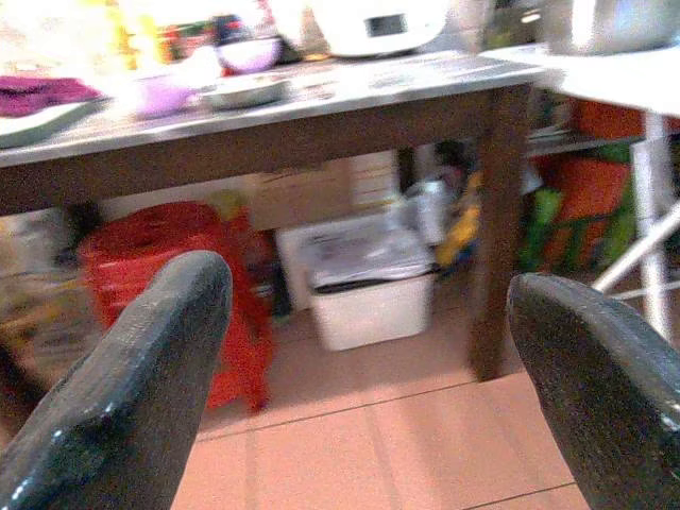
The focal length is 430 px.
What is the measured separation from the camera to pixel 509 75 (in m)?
0.65

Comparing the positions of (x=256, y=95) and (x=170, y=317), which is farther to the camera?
(x=256, y=95)

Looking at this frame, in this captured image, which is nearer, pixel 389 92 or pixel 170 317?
pixel 170 317

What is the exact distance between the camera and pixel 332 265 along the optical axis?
1092 mm

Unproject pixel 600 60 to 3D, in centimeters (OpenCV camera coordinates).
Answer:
(40.5, -30.6, 67.7)

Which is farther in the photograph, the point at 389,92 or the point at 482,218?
the point at 482,218

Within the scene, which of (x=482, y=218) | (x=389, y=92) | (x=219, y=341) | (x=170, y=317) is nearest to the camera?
(x=170, y=317)

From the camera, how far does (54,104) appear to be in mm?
808

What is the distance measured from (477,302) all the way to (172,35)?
0.95m

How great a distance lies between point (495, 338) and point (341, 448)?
425mm

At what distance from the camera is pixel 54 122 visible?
67.9cm

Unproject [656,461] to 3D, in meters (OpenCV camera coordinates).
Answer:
(0.043, 0.029, 0.059)

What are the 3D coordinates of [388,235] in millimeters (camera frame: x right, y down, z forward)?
(118, -49, 1165)

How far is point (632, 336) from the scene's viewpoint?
68 mm

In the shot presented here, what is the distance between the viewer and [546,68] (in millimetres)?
657

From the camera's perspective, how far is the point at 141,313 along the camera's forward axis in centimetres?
7.1

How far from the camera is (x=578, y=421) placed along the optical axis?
76 mm

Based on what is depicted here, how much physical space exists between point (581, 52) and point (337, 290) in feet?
2.29

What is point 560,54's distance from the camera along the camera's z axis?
77.5 cm

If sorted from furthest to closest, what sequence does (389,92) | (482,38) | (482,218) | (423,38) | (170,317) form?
(482,38), (423,38), (482,218), (389,92), (170,317)

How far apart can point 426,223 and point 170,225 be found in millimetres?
657

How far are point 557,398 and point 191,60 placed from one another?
1151 mm

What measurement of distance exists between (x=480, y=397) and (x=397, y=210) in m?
0.56
